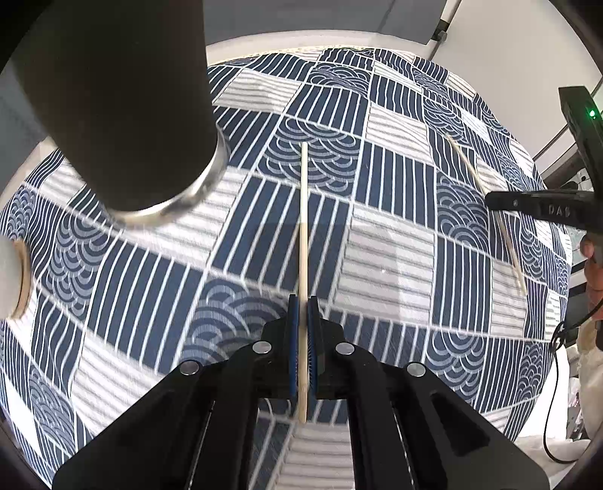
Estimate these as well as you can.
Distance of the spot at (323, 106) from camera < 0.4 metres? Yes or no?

Yes

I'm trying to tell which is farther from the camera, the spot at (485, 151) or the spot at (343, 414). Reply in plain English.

Between the spot at (485, 151) and the spot at (343, 414), the object deeper in the scene is the spot at (485, 151).

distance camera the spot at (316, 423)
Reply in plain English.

By my estimate, the spot at (316, 423) is 0.102 metres from the camera.

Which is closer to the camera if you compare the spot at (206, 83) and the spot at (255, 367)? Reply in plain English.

Of the spot at (206, 83) and the spot at (255, 367), the camera is closer to the spot at (255, 367).

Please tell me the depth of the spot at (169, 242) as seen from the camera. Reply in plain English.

Measured from the camera, the spot at (169, 242) is 0.127 metres away.

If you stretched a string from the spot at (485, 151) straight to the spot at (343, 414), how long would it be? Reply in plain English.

distance from the spot at (485, 151) to the spot at (343, 414) is roughly 0.357 metres

